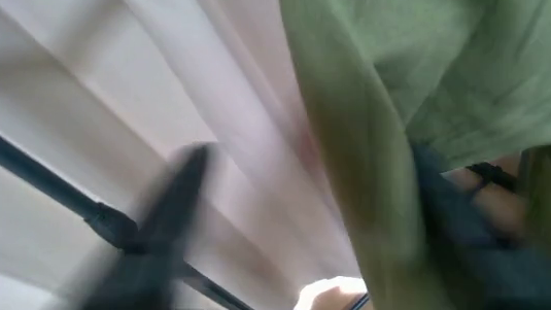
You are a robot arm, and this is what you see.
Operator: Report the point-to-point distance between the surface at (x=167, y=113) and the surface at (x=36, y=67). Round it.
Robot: ~17cm.
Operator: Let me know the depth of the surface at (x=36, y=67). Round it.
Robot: ~39cm.
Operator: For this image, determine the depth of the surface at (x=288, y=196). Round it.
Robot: ~65cm.
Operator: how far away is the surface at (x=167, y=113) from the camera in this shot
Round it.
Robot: ~50cm.
